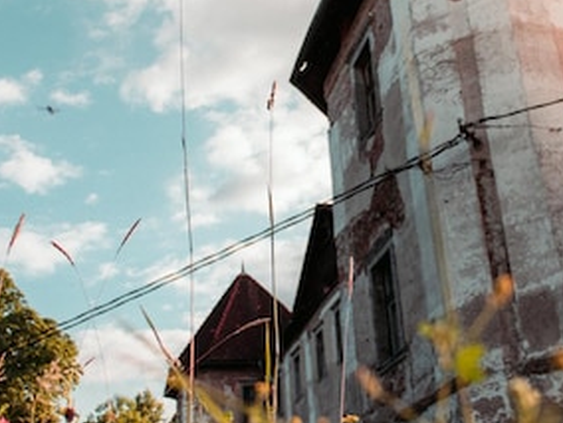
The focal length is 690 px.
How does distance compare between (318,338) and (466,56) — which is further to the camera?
(318,338)

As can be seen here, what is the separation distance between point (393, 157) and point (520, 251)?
2713mm

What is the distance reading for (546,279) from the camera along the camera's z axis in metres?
7.08

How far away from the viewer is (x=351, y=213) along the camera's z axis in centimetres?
1085

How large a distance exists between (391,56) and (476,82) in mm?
1775

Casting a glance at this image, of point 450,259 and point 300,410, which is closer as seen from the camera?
point 450,259

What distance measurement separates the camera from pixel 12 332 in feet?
63.0

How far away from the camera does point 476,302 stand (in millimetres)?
7479

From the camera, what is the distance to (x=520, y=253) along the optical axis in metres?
7.33

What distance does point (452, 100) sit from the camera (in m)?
8.37

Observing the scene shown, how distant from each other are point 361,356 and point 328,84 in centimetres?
514

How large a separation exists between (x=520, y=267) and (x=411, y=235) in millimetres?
1861

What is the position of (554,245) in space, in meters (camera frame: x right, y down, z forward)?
(2.96, 0.36, 7.18)

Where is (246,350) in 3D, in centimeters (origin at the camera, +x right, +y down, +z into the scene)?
(-97, 411, 2032)

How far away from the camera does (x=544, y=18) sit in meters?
8.41

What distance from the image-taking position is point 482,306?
24.3 ft

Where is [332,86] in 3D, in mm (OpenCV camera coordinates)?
(941, -2222, 12446)

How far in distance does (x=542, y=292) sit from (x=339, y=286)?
5.22 meters

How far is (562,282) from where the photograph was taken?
6980 millimetres

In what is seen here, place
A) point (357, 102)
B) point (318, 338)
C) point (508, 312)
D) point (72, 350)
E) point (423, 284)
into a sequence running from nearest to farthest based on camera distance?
point (508, 312) → point (423, 284) → point (357, 102) → point (318, 338) → point (72, 350)

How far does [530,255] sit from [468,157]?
1412mm

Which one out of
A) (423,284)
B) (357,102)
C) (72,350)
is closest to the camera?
(423,284)

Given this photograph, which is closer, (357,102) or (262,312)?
(357,102)
